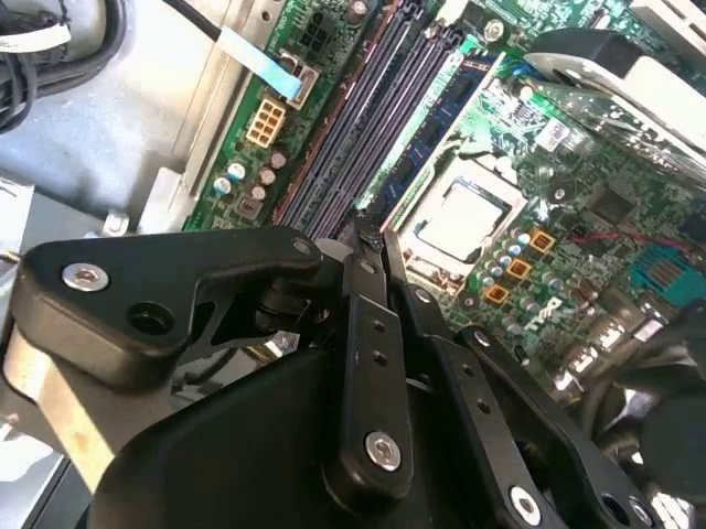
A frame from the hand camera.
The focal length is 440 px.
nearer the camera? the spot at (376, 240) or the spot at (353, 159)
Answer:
Out of the spot at (376, 240) and the spot at (353, 159), closest to the camera is the spot at (376, 240).
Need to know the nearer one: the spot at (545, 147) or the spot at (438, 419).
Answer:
Comparing the spot at (545, 147) with the spot at (438, 419), the nearer to the camera is the spot at (438, 419).
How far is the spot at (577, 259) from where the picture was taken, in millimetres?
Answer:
The spot at (577, 259) sits 239 mm from the camera.
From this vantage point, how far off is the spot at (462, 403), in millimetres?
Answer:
The distance from the camera to the spot at (462, 403) is 80 mm.
